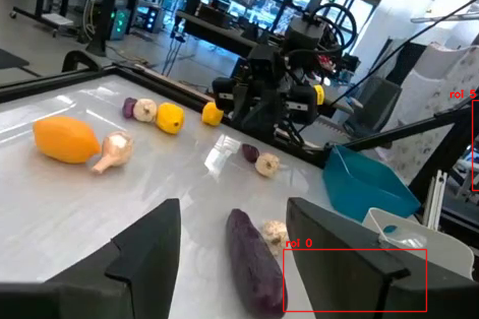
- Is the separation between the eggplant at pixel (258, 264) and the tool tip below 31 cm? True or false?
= True.
